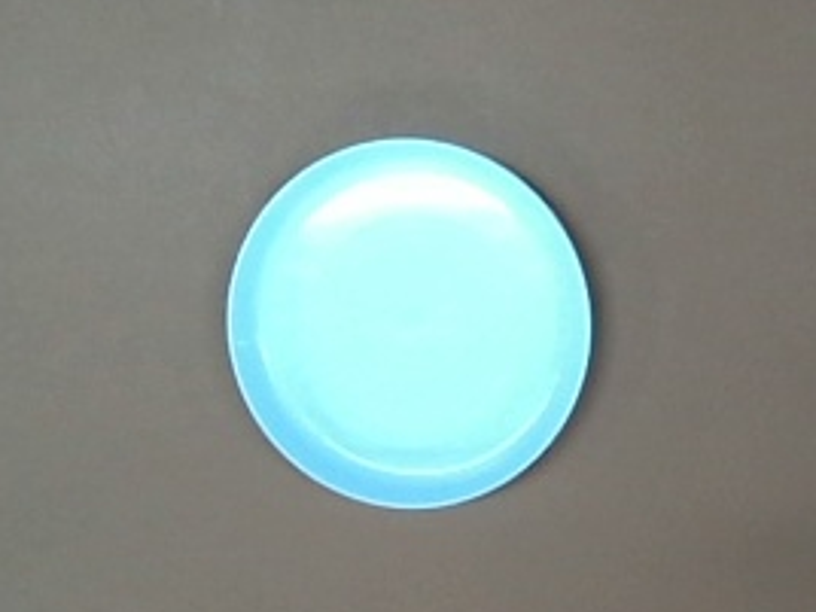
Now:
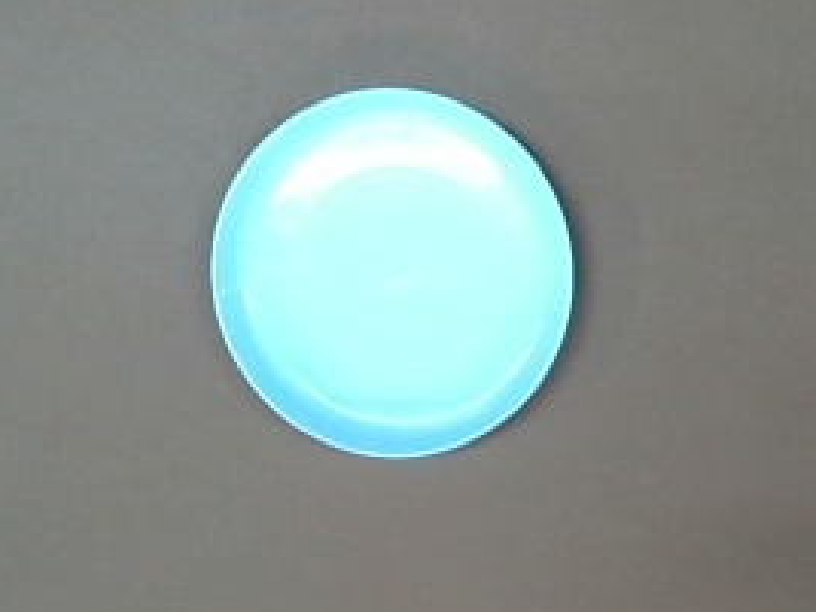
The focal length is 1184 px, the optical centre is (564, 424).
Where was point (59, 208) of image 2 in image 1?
[77, 250]
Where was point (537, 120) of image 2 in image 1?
[557, 171]
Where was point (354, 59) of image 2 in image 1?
[375, 107]
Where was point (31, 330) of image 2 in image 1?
[48, 371]
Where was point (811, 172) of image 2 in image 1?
out of view
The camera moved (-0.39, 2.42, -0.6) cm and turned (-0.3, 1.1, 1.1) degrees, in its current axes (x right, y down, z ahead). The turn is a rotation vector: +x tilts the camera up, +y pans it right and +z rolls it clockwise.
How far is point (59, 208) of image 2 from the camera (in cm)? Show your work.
Same point in image 1: (77, 250)
Lens distortion: small
With the camera's turn undone = (77, 250) rotated by (0.3, -1.1, -1.1) degrees = (46, 252)
Disparity in y = 252 - 208 = 44 px
Pixels from centre = 252 - 424 = -172 px
Depth = (focal length * move down - pixels from centre * move ahead) / disparity = (1184 * 2.42 - (-172) * (-0.6)) / 44 = (2865.28 - 103.2) / 44 = 2762.08 / 44 = 62.8 cm
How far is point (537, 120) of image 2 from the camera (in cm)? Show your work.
Same point in image 1: (557, 171)
Lens distortion: small
With the camera's turn undone = (557, 171) rotated by (0.3, -1.1, -1.1) degrees = (529, 165)
Disparity in y = 165 - 120 = 45 px
Pixels from centre = 165 - 424 = -259 px
Depth = (focal length * move down - pixels from centre * move ahead) / disparity = (1184 * 2.42 - (-259) * (-0.6)) / 45 = (2865.28 - 155.4) / 45 = 2709.88 / 45 = 60.2 cm
